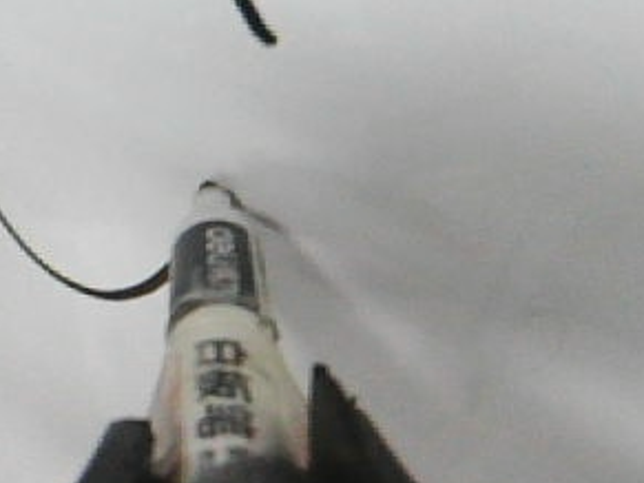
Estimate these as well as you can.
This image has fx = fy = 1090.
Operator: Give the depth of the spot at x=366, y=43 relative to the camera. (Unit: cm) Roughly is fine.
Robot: ~16 centimetres
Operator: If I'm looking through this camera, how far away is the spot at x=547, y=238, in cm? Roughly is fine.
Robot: ~16 centimetres
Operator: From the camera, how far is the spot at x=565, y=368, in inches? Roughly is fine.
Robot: ~7 inches
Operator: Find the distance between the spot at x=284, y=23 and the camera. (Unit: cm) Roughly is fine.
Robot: ~17 centimetres
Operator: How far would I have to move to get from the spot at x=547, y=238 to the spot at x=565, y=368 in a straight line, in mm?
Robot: ~22 millimetres
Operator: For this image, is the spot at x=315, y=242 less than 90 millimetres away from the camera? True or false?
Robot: false
